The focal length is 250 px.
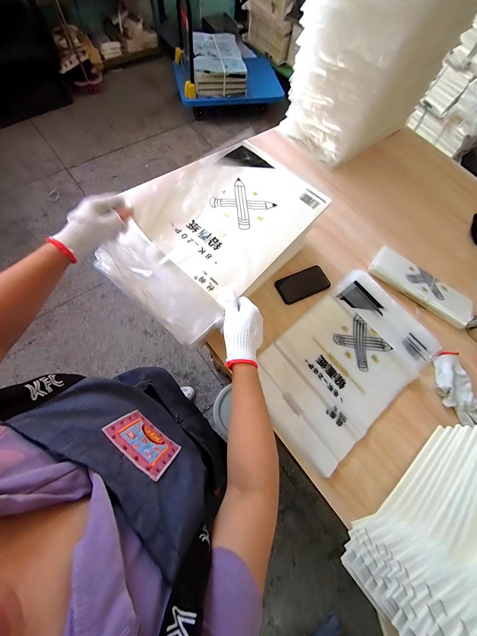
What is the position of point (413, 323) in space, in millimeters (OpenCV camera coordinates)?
(469, 13, 655)

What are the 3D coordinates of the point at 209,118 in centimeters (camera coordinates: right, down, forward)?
(-23.2, -162.3, 196.1)

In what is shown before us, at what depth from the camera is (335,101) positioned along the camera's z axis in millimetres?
679

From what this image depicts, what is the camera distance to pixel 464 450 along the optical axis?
46.8cm

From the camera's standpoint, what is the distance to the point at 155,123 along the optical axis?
199.6 cm

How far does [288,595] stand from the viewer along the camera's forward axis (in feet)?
3.484

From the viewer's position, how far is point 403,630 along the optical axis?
33.2 cm

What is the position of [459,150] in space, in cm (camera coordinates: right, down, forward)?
(155.6, -118.2, 169.1)

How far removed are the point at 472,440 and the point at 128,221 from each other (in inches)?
30.13

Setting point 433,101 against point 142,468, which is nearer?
point 142,468

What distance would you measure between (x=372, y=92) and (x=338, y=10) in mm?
180

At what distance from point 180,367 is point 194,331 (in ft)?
3.184

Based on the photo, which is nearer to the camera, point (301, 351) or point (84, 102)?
point (301, 351)

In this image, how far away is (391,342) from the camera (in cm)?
63.1

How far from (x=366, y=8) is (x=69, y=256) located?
794mm

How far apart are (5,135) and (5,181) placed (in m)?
0.358

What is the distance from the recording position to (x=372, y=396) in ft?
1.930

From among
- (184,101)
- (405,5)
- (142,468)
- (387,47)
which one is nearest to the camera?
(142,468)

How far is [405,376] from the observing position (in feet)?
1.987

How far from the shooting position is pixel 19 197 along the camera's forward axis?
165.4 centimetres

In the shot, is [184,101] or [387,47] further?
[184,101]

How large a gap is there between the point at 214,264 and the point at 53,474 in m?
0.373

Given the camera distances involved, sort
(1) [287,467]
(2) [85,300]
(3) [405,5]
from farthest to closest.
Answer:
1. (2) [85,300]
2. (1) [287,467]
3. (3) [405,5]
